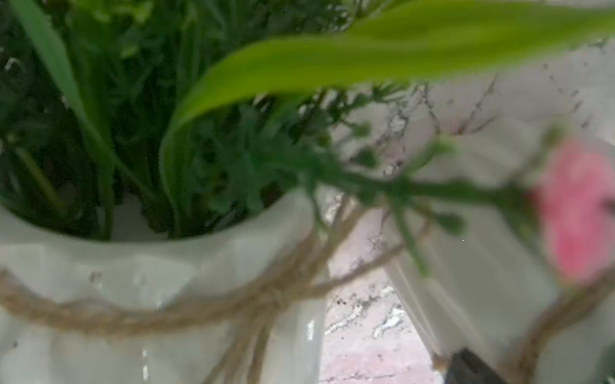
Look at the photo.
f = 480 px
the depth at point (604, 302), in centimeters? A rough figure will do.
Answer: Maybe 13 centimeters.
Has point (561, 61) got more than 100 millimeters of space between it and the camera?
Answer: Yes.
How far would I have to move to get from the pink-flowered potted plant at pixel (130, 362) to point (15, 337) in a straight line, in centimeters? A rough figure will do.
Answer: Best guess: 2 centimeters.
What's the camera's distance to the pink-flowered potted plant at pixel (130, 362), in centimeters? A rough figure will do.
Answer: Depth: 9 centimeters.
